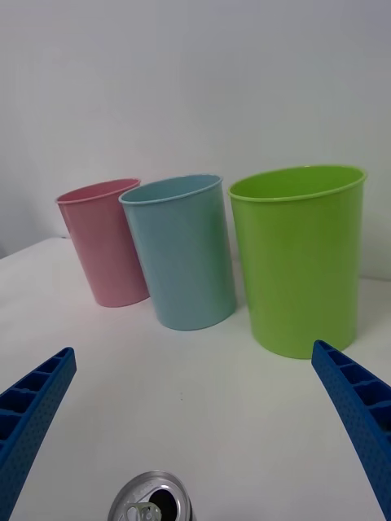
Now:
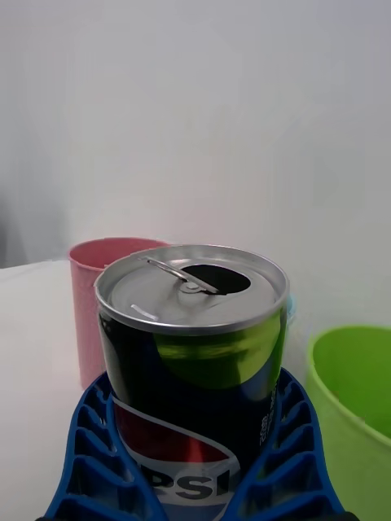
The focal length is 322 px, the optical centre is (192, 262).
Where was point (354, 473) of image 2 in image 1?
[260, 232]
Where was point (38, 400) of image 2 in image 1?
[68, 319]
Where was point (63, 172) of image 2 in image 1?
[20, 160]
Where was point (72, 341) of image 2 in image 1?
[79, 283]
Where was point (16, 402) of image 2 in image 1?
[52, 325]
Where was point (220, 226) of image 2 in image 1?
[165, 155]
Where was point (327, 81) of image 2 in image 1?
[204, 12]
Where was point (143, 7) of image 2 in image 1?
out of view
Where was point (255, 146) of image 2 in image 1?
[170, 80]
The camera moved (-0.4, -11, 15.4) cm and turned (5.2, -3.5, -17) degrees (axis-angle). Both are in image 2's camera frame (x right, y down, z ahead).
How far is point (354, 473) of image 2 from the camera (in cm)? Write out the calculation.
Match in image 1: (260, 232)
Lens distortion: small
Without the rotation = (260, 232) rotated by (-5.2, 3.5, 17) degrees = (282, 285)
Parallax in y = 285 - 473 = -188 px
Pixels from centre = 285 - 262 = 23 px
Depth = (focal length * move down - pixels from centre * move ahead) / parallax = (322 * (-11) - 23 * 15.4) / (-188) = (-3542 - 354.2) / (-188) = -3896.2 / (-188) = 20.7 cm
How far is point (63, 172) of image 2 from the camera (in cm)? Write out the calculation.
Match in image 1: (20, 160)
Lens distortion: small
Without the rotation = (20, 160) rotated by (-5.2, 3.5, 17) degrees = (80, 153)
Parallax in y = 153 - 172 = -19 px
Pixels from centre = 153 - 262 = -109 px
Depth = (focal length * move down - pixels from centre * move ahead) / parallax = (322 * (-11) - (-109) * 15.4) / (-19) = (-3542 - (-1678.6)) / (-19) = -1863.4 / (-19) = 98.1 cm
